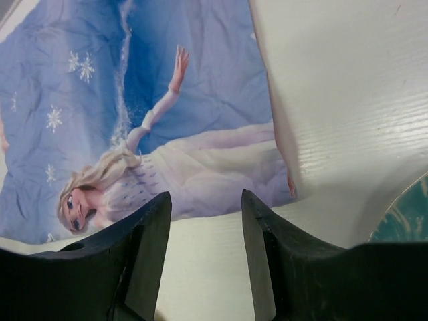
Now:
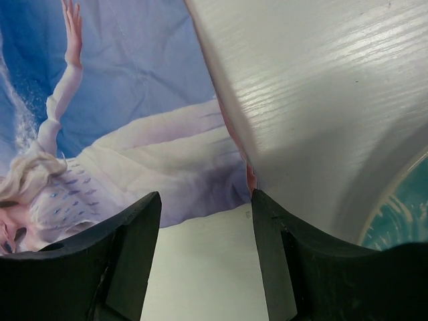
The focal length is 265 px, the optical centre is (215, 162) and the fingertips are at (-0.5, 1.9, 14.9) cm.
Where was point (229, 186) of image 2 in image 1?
[270, 186]
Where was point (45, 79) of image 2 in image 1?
[150, 98]
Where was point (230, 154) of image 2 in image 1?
[275, 161]
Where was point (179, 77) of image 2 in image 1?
[248, 106]
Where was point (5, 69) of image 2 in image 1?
[122, 88]
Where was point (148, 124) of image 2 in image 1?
[216, 135]
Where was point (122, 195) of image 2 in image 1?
[179, 188]
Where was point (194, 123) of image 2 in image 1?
[252, 137]
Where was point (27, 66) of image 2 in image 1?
[140, 88]
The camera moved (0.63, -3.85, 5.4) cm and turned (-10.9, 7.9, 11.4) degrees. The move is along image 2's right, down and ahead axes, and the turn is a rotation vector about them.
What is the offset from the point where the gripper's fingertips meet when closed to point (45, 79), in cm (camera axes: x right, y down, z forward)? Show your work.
In image 1: (150, 98)
Lens distortion: small
Corrected for the turn = (150, 98) rotated by (10.9, -7.9, -11.4) degrees = (86, 57)
Disparity in x = 86 - 45 = 41 px
Pixels from centre = 86 - 215 = -129 px
Depth = (focal length × move right - pixels from centre × move ahead) / disparity = (265 × 0.63 - (-129) × 5.4) / 41 = (166.95 - (-696.6)) / 41 = 863.55 / 41 = 21.1 cm
Right of the camera ≈ -13.7 cm
Down from the camera ≈ -6.7 cm
From the fingertips = (right, down, depth) - fingertips = (-13.7, -6.7, 21.1) - (-0.5, 1.9, 14.9) = (-13.2, -8.6, 6.2) cm
Is that point where the fingertips would close? no
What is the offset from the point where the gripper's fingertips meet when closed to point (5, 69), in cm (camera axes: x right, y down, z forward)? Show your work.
In image 1: (122, 88)
Lens distortion: small
Corrected for the turn = (122, 88) rotated by (10.9, -7.9, -11.4) degrees = (50, 50)
Disparity in x = 50 - 5 = 45 px
Pixels from centre = 50 - 215 = -165 px
Depth = (focal length × move right - pixels from centre × move ahead) / disparity = (265 × 0.63 - (-165) × 5.4) / 45 = (166.95 - (-891)) / 45 = 1057.95 / 45 = 23.5 cm
Right of the camera ≈ -18.9 cm
Down from the camera ≈ -8.4 cm
From the fingertips = (right, down, depth) - fingertips = (-18.9, -8.4, 23.5) - (-0.5, 1.9, 14.9) = (-18.4, -10.3, 8.6) cm
Is that point where the fingertips would close? no
